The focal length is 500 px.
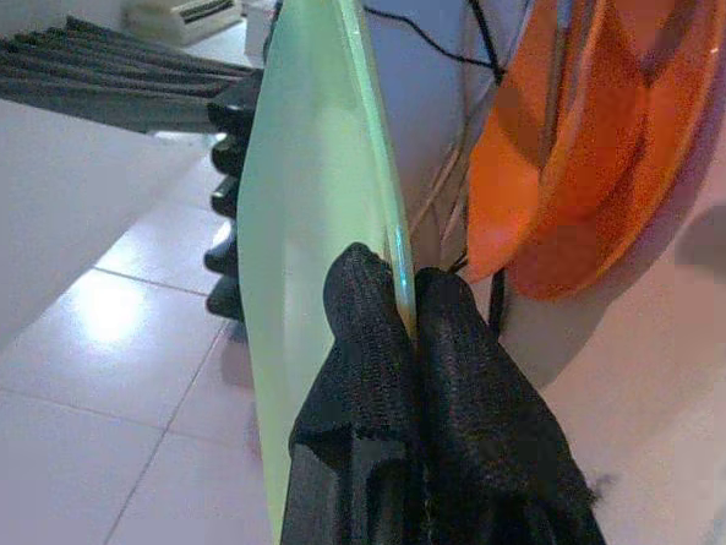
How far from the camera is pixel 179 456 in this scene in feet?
2.171

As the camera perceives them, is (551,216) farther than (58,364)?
No

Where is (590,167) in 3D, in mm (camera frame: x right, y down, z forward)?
(116, -54, 253)

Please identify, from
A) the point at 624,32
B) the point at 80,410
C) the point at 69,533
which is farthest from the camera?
the point at 80,410

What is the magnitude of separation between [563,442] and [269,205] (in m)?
0.184

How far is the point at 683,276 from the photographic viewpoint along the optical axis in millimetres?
212

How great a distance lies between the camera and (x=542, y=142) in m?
0.337

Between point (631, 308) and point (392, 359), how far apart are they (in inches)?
8.47

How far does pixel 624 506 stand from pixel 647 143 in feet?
0.577

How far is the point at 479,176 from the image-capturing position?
1.286ft

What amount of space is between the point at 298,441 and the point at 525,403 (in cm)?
3.0

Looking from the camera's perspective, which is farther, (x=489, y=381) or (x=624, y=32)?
(x=624, y=32)

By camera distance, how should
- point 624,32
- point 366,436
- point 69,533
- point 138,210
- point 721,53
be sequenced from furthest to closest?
point 138,210
point 69,533
point 624,32
point 721,53
point 366,436

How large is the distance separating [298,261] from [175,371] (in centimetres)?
63.9

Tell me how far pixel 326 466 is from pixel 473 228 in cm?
32.4

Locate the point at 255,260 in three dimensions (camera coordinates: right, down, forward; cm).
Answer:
(-5.5, -0.6, 25.2)

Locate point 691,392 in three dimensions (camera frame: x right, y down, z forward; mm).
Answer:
(128, 47, 193)

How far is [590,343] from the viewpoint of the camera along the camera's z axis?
10.68 inches

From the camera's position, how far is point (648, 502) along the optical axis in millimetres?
202

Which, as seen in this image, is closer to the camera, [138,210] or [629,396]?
[629,396]

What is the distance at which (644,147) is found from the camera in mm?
255

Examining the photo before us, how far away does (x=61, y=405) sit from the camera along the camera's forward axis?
2.245ft

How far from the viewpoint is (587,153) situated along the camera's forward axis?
246mm
